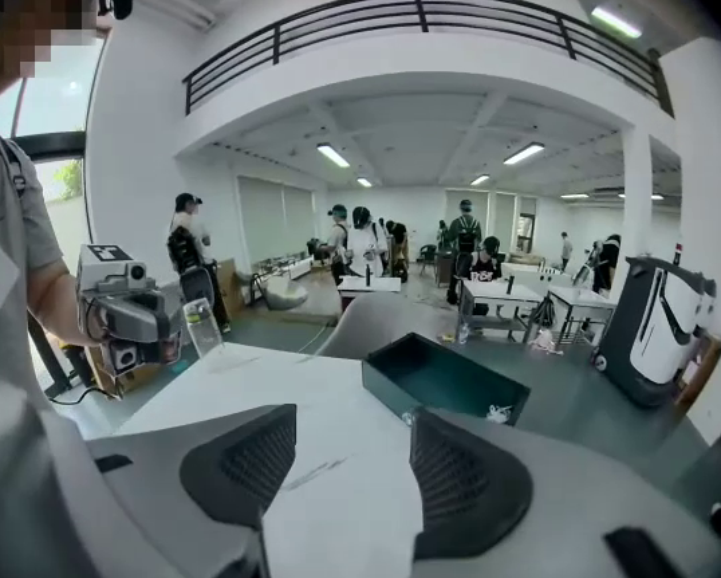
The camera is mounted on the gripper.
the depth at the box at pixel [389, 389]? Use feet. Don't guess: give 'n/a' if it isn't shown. 1.0
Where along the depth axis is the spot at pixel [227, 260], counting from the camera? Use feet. 9.9
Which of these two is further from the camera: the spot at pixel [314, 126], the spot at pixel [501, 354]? spot at pixel [314, 126]
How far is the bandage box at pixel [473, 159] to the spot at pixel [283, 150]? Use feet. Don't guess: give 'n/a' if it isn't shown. n/a
